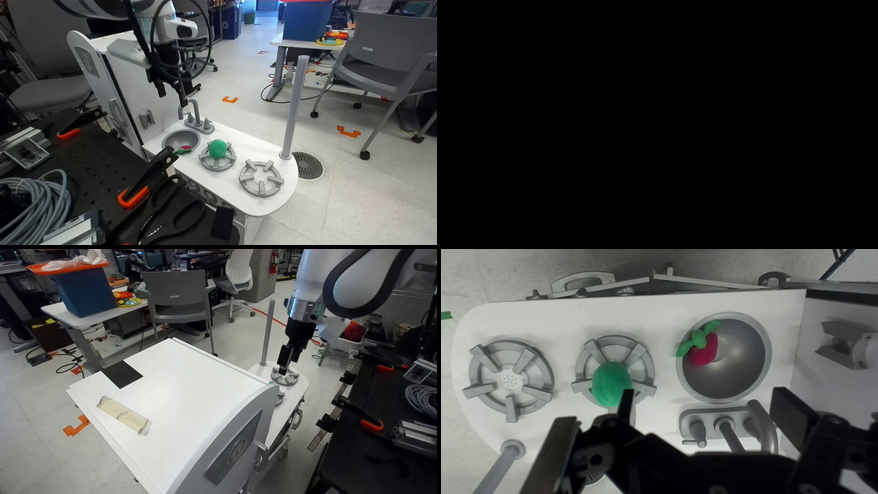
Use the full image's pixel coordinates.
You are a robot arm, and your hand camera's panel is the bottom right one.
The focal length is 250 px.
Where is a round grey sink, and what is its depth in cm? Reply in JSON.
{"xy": [737, 382], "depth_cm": 43.6}
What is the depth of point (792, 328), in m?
0.407
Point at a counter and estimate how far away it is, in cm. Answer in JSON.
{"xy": [645, 317], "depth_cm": 39.1}
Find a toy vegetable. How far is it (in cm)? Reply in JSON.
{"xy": [705, 351], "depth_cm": 40.4}
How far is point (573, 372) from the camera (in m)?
0.414
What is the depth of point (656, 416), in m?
0.453
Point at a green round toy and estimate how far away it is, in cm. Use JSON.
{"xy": [612, 383], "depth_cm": 34.4}
